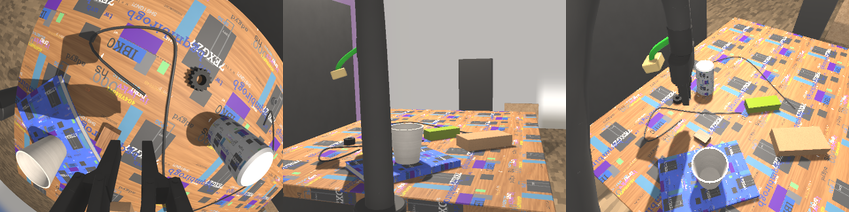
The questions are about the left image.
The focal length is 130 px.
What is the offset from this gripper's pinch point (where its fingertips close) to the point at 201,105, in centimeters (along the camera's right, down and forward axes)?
(11.5, -4.3, 9.6)

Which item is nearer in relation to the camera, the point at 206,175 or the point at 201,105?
the point at 201,105

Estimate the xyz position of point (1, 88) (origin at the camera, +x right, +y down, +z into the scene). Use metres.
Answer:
(-1.970, -0.246, 1.142)

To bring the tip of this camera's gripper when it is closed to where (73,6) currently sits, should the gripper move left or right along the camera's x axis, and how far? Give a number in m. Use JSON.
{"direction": "left", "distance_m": 0.118}

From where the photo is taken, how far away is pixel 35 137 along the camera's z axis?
244 mm

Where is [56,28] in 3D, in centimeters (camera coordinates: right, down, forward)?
(-16.2, -14.8, 19.2)

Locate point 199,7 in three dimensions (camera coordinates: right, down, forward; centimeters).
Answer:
(9.9, -16.8, 17.1)

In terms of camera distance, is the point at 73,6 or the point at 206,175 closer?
the point at 73,6

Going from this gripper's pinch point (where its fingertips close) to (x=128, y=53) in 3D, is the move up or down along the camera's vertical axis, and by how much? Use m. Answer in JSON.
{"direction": "up", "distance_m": 0.125}

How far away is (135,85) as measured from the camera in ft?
0.71

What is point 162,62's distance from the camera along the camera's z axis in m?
0.20

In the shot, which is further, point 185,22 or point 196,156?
point 196,156

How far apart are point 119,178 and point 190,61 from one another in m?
0.28

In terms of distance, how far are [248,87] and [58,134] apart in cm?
38.9

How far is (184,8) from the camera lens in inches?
6.87

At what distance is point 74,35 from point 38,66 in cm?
10.5

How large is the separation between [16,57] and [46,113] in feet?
5.30

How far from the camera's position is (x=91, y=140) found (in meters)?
0.25

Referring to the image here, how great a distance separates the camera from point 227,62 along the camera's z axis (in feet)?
0.64

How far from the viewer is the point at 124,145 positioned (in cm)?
24.8

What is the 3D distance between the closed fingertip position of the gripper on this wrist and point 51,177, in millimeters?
171

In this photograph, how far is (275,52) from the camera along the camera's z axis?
174 millimetres

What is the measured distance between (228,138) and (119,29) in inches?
9.41

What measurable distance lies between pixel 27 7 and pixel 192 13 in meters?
1.85

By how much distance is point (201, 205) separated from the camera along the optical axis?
30.2 cm
